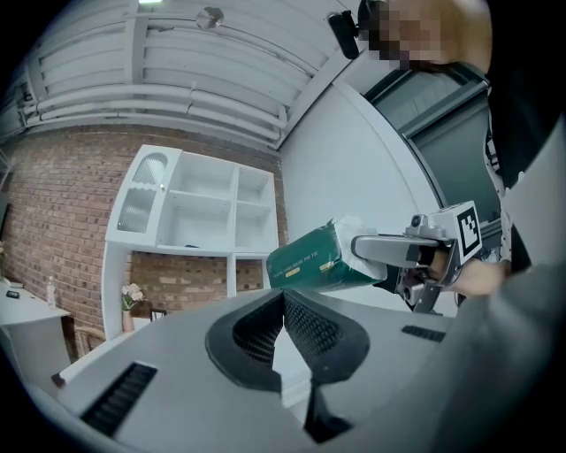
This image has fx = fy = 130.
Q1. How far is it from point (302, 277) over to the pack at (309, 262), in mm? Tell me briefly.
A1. From point (302, 277) to the pack at (309, 262) it is 26 millimeters.

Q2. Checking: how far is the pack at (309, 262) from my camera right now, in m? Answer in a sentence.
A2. The pack at (309, 262) lies at roughly 0.172 meters from the camera.

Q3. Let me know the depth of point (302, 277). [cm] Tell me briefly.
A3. Point (302, 277) sits 17.8 centimeters from the camera.

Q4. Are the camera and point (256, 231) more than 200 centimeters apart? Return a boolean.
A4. False

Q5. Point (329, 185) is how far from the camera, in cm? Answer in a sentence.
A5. The estimated depth of point (329, 185) from the camera is 94.3 centimeters.

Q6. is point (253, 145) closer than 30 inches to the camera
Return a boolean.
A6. False

